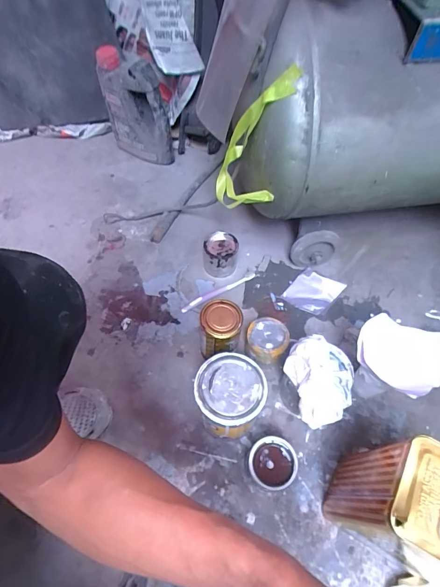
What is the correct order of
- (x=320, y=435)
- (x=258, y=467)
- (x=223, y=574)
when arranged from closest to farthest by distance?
1. (x=223, y=574)
2. (x=258, y=467)
3. (x=320, y=435)

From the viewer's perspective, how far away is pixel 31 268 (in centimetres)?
31.1

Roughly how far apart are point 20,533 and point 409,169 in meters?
0.814

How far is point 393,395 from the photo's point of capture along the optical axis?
2.165 feet

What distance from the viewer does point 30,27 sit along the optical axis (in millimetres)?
871

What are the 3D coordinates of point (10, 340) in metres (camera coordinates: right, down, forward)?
(-0.144, 0.032, 0.242)

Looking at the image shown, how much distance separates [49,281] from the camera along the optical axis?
1.036 ft

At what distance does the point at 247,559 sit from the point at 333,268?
655 mm

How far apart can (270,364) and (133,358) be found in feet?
0.881

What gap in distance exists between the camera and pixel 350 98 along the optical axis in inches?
18.18

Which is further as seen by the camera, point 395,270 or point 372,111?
point 395,270

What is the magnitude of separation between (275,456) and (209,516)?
0.920ft

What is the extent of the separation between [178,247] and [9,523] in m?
0.598

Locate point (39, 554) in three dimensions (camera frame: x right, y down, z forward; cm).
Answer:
(-27.0, 39.1, 52.5)

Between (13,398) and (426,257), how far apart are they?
878mm

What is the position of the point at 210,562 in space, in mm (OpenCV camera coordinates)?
(-7, 206, 268)

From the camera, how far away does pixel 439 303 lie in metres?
0.769

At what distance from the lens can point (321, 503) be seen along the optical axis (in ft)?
1.857

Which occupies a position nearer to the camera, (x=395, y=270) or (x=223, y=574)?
(x=223, y=574)

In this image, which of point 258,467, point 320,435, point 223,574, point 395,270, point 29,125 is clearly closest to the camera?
point 223,574

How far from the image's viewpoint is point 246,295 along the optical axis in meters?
0.774

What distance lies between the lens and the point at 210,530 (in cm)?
27.7
